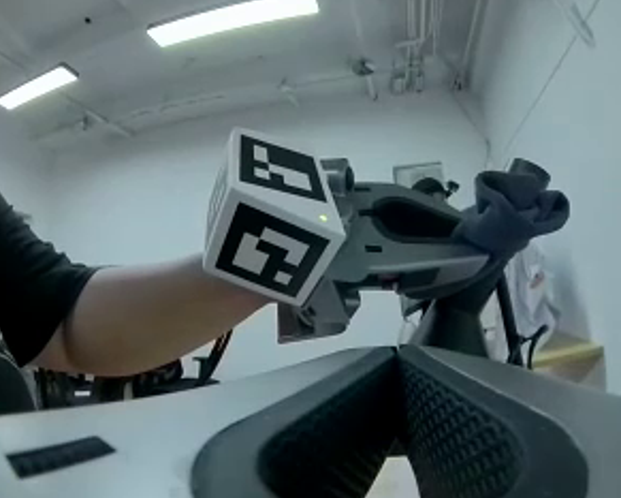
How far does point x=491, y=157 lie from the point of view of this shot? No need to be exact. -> 8 feet
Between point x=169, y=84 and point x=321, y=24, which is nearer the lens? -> point x=321, y=24
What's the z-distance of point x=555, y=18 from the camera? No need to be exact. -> 3 feet
